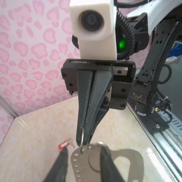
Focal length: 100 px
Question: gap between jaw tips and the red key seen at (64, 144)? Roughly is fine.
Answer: 397 mm

